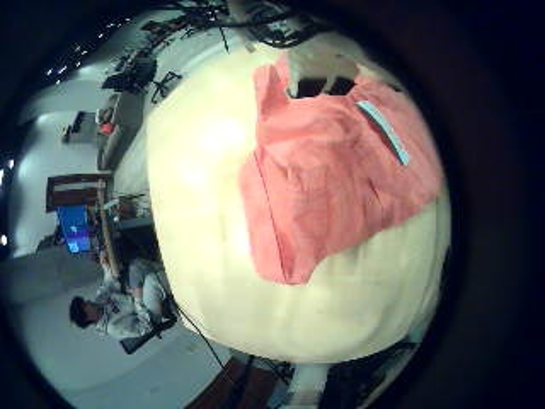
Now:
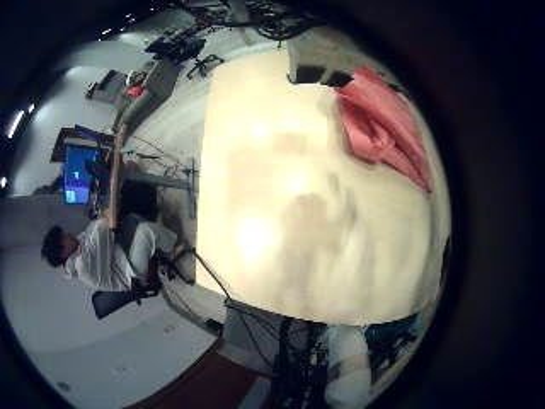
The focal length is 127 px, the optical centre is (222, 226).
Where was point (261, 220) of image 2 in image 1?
[208, 295]
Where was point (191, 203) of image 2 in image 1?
hidden
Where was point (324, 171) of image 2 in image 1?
[248, 257]
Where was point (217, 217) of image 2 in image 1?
[180, 286]
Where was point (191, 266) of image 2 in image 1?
hidden
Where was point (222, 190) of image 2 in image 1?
[177, 267]
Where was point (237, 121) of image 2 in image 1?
[170, 201]
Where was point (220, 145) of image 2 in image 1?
[165, 226]
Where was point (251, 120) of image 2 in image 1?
[179, 199]
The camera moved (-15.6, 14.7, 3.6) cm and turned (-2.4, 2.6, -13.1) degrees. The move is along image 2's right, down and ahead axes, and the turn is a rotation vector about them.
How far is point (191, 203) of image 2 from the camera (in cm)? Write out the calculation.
Same point in image 1: hidden, so can't triangulate
Depth by eye ≈ 137.3 cm
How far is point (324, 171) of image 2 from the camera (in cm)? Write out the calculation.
Same point in image 1: (248, 257)
Lens distortion: too large to triangulate
Depth by eye ≈ 17.3 cm
